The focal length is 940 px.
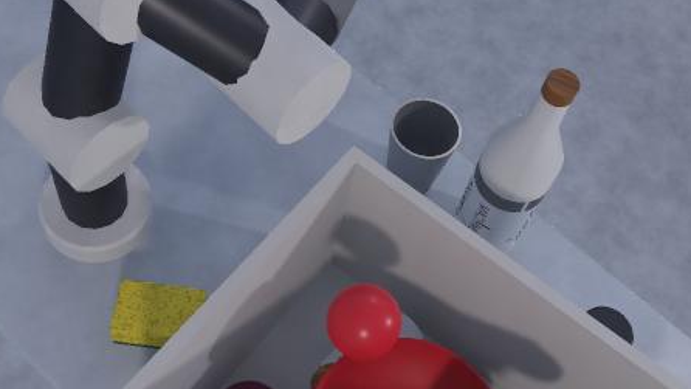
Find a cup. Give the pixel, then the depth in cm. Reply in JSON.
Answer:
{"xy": [422, 137], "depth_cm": 108.0}

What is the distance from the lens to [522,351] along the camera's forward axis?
2.941 ft

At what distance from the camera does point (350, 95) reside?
1154mm

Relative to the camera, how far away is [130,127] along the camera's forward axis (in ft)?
2.800

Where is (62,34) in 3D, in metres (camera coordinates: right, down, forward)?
(-0.230, -0.130, 0.764)

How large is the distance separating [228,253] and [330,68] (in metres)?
0.329

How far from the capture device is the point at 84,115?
82.2cm

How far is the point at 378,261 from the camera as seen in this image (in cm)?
96.0

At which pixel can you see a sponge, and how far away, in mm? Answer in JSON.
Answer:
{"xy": [152, 312], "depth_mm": 951}

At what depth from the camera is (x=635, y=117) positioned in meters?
2.194

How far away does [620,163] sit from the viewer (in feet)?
6.970

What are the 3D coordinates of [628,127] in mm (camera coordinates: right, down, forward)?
(658, -155, 2176)

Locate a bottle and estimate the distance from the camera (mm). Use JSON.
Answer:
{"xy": [518, 166], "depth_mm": 891}

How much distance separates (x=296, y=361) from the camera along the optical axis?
3.210 feet
